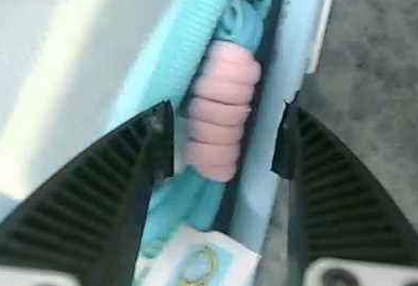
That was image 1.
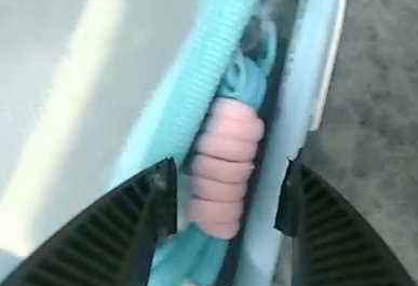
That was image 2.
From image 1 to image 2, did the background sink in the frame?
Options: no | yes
yes

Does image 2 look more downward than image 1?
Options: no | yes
no

